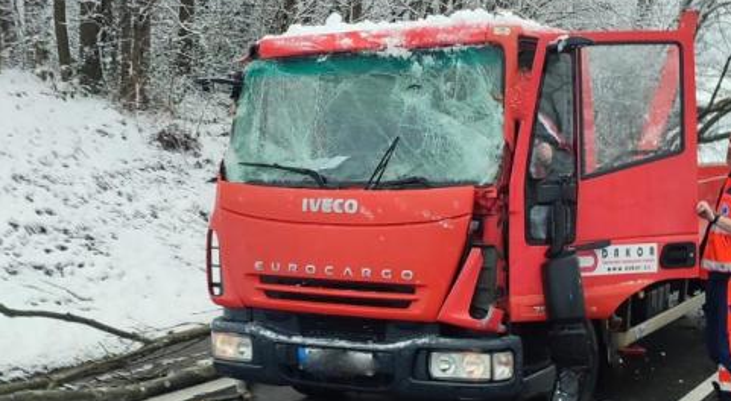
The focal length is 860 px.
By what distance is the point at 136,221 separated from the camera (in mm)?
10736

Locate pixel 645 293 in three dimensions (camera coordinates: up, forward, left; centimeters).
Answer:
(-66, 603, -198)

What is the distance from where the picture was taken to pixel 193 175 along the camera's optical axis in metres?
13.0

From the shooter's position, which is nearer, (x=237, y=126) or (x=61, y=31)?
(x=237, y=126)

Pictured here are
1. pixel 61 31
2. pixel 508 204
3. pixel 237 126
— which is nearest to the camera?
pixel 508 204

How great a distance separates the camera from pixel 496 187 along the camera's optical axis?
4.60 metres

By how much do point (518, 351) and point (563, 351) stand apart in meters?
0.40

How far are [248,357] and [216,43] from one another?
1155 centimetres

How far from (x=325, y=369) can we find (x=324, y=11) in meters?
10.0

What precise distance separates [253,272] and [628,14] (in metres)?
13.1

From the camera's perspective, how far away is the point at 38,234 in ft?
30.6

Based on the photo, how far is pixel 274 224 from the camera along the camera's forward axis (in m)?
4.88

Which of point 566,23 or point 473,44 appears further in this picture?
point 566,23

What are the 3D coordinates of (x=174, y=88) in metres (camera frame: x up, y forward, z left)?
(2.01, 15.78, 3.44)

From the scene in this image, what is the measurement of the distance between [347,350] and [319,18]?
397 inches

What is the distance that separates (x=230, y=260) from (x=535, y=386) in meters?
1.91

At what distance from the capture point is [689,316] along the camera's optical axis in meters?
8.74

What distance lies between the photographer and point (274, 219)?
488cm

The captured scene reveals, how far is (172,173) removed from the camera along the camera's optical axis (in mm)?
12617

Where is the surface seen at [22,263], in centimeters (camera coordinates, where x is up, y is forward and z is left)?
(-62, 866, 335)

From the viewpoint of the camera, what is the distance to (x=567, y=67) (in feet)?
16.1

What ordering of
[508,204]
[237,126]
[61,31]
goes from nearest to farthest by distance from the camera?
[508,204], [237,126], [61,31]
